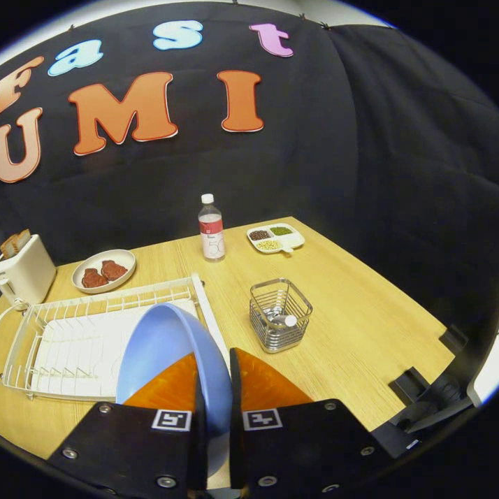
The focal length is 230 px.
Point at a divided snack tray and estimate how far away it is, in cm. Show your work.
Location: (275, 238)
Endpoints: (249, 240), (303, 236)
Span in the image = sqrt((303 - 249)**2 + (240 - 236)**2) = 54 px
Real span ~ 16.2 cm
Distance = focal length * real span / span in the image = 230 * 16.2 / 54 = 69.0 cm
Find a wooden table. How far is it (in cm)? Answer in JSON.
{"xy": [363, 324], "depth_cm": 34.8}
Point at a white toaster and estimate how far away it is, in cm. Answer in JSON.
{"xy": [22, 272], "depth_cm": 40.9}
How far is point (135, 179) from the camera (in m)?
0.68
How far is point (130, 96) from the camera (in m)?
0.51
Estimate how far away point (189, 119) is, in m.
0.60
